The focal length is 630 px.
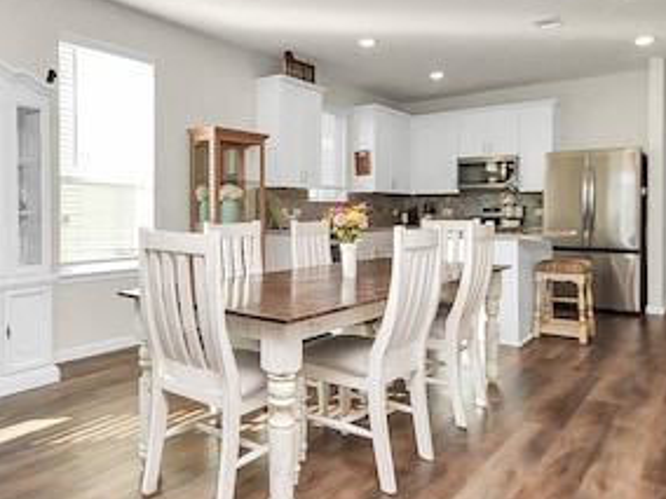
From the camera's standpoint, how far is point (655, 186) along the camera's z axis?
23.2 feet

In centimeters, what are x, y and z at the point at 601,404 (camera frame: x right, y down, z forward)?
(147, 86, 374)

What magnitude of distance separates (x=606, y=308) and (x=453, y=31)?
11.4 feet

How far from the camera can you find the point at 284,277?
3.32 metres

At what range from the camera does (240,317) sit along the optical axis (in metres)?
2.25

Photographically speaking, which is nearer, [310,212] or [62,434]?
[62,434]

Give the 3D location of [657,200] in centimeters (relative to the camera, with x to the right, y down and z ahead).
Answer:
(337, -53, 711)

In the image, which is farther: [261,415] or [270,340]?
[261,415]

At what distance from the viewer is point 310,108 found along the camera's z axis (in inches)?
255

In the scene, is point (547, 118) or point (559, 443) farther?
point (547, 118)

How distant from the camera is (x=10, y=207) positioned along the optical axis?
357cm

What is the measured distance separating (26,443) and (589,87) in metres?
7.01

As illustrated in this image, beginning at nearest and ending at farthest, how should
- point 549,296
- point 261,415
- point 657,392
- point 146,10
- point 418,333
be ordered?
point 418,333
point 261,415
point 657,392
point 146,10
point 549,296

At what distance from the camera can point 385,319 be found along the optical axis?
2488 mm

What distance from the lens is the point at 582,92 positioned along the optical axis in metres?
7.62

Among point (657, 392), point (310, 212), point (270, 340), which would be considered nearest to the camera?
point (270, 340)

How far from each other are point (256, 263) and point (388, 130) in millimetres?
4693

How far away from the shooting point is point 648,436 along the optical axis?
3.24 meters

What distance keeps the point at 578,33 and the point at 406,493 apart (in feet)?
15.3

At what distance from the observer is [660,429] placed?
11.0 feet

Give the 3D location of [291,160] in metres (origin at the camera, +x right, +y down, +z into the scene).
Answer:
(-0.45, -0.90, 6.26)

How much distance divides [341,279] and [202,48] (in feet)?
10.5

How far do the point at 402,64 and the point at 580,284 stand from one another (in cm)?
286
